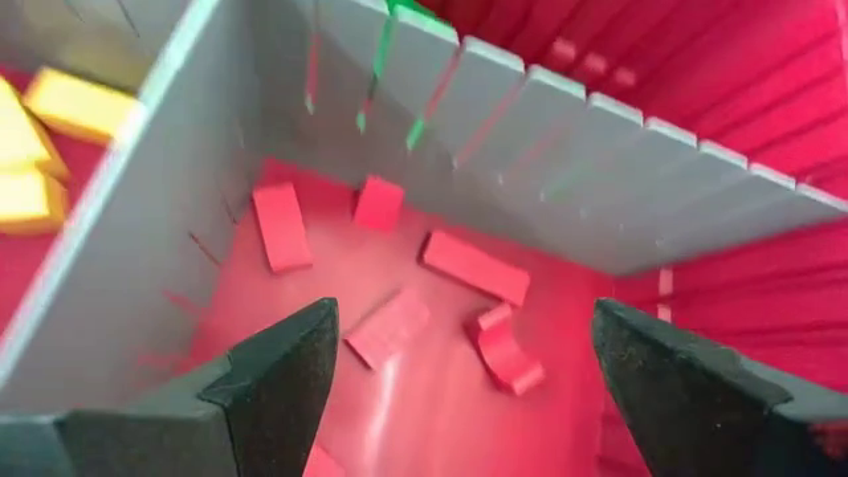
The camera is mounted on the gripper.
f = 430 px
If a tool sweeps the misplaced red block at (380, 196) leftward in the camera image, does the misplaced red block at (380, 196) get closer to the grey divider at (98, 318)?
yes
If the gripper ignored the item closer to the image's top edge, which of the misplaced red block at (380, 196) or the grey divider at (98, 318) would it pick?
the grey divider
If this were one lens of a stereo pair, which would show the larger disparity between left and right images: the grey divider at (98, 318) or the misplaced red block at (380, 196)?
the grey divider
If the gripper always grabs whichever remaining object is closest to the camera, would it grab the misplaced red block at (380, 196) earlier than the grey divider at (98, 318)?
no
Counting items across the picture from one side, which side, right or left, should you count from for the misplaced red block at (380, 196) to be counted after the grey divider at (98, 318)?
left
